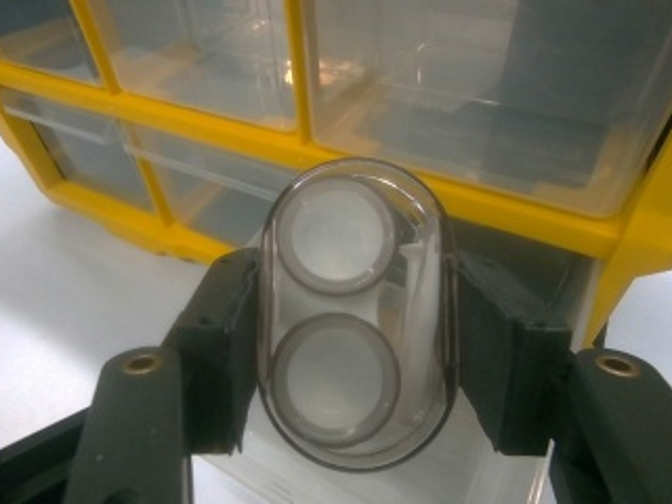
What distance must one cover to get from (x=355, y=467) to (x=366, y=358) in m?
0.017

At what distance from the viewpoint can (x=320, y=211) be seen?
0.082 metres

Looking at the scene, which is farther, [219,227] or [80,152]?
[80,152]

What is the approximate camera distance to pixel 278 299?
82 mm

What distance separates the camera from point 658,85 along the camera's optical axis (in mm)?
121

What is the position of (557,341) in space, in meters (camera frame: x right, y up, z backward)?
(0.032, -0.013, -0.068)

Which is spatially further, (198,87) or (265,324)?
(198,87)

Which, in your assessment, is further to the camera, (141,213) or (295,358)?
(141,213)

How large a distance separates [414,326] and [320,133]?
0.126m

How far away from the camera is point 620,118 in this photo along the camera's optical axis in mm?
130

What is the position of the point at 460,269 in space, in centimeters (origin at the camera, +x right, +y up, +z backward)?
(2.2, -0.3, -8.3)

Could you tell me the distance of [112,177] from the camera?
12.19 inches

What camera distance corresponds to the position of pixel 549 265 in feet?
0.578

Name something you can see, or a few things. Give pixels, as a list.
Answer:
- small clear oval case [353, 313]

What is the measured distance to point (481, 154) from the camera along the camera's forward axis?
15.8 centimetres

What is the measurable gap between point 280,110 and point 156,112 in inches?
2.96

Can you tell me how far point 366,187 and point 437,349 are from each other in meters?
0.031

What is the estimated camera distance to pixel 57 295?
299 millimetres
